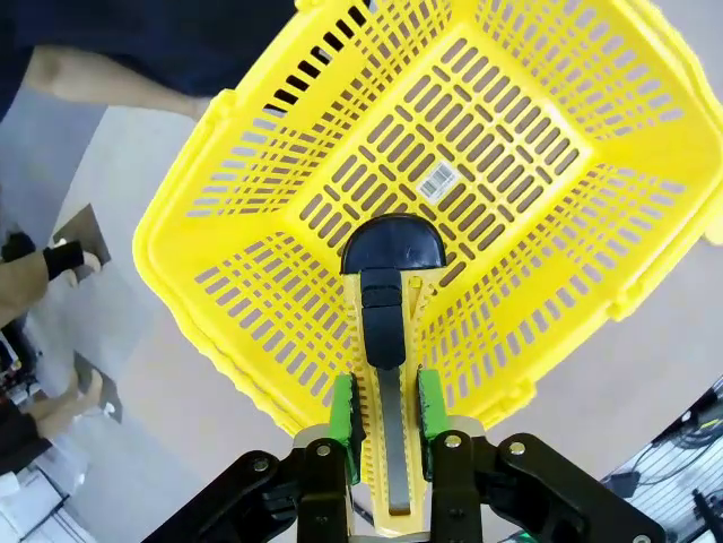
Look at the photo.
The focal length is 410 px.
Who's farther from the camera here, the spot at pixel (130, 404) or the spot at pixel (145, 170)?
spot at pixel (145, 170)
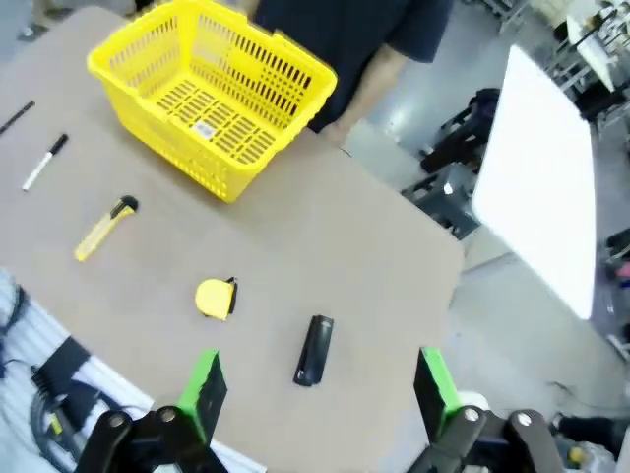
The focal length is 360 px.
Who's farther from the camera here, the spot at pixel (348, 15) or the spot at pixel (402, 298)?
spot at pixel (402, 298)
